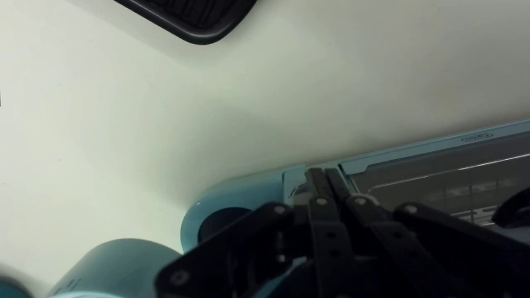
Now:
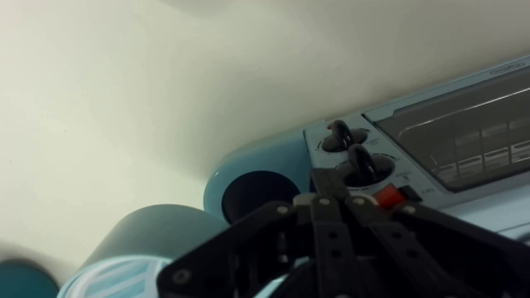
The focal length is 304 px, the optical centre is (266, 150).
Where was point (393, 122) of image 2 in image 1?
[364, 178]
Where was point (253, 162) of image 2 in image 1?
[231, 198]
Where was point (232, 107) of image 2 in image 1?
[219, 142]
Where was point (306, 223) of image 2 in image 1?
on the gripper
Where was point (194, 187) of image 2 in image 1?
[175, 213]
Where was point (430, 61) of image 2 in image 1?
[409, 120]
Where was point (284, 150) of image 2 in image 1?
[263, 190]
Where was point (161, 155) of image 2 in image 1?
[146, 180]
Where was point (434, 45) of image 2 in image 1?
[413, 106]
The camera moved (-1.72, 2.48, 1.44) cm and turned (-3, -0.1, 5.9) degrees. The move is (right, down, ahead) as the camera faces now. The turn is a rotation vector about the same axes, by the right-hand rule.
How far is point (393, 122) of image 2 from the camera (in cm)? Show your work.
Same point in image 1: (364, 178)
Lens distortion: small
Corrected for the turn = (364, 178) rotated by (3, 0.1, -5.9) degrees = (366, 152)
Shift in y = 152 - 122 = 30 px
Pixels from centre = 152 - 150 = 2 px
Depth = (focal length * move down - pixels from centre * move ahead) / shift = (304 * 2.48 - 2 * 1.44) / 30 = (753.92 - 2.88) / 30 = 751.04 / 30 = 25.0 cm
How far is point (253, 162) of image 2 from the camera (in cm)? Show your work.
Same point in image 1: (231, 198)
Lens distortion: small
Corrected for the turn = (231, 198) rotated by (3, 0.1, -5.9) degrees = (236, 185)
Shift in y = 185 - 162 = 23 px
Pixels from centre = 185 - 150 = 35 px
Depth = (focal length * move down - pixels from centre * move ahead) / shift = (304 * 2.48 - 35 * 1.44) / 23 = (753.92 - 50.4) / 23 = 703.52 / 23 = 30.6 cm
